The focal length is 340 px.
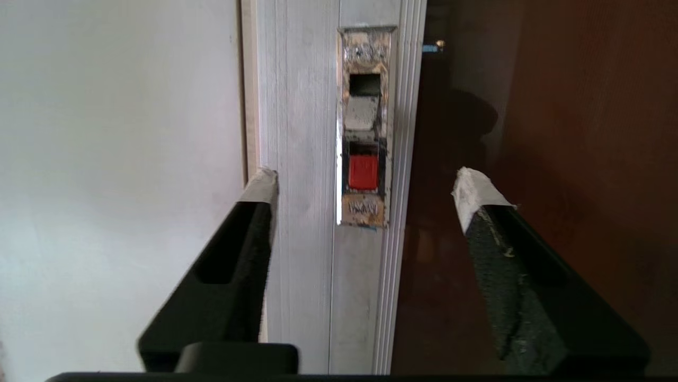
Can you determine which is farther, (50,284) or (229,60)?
(50,284)

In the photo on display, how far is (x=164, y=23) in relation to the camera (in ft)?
1.215

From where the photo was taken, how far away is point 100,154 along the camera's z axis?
0.432 meters

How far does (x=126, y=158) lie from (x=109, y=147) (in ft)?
0.082

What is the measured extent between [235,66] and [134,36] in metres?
0.125

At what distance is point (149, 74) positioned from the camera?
15.37 inches

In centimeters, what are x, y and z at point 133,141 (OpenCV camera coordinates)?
(-25.3, -6.0, 41.8)

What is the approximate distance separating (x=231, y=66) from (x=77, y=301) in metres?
0.429

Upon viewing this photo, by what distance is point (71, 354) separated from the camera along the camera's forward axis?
53.8 centimetres

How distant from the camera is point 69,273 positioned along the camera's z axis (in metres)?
0.495

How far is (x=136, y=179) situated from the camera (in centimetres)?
43.1

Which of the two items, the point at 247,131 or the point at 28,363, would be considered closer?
the point at 247,131

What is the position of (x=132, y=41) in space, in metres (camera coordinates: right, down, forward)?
(-0.234, -0.169, 0.384)

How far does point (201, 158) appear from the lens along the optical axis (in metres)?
0.406

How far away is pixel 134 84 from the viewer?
1.304 feet

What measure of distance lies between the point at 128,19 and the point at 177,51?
0.066 m
